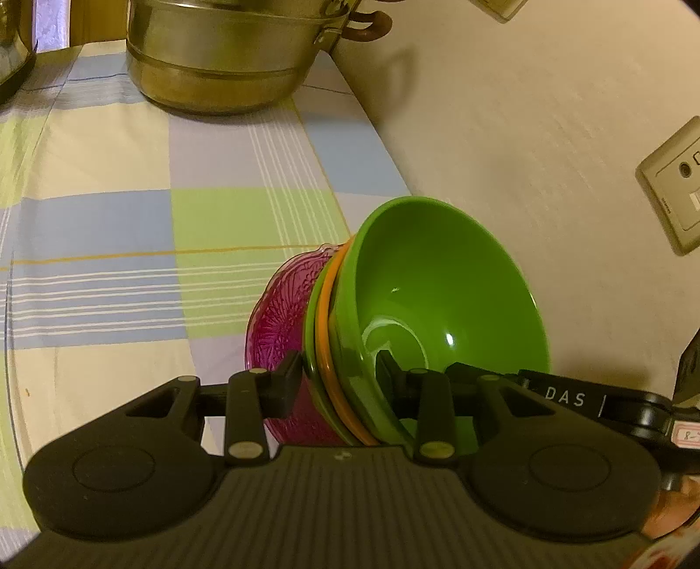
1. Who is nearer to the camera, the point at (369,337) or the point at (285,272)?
the point at (369,337)
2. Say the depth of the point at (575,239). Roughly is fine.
roughly 25 cm
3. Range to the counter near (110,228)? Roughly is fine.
roughly 23 cm
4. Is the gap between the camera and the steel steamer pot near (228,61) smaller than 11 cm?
no
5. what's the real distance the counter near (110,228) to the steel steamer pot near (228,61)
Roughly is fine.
roughly 20 cm
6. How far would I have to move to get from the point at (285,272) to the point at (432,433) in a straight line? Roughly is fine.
roughly 18 cm
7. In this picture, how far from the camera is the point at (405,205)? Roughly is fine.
roughly 17 cm
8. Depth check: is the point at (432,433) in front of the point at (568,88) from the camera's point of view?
yes
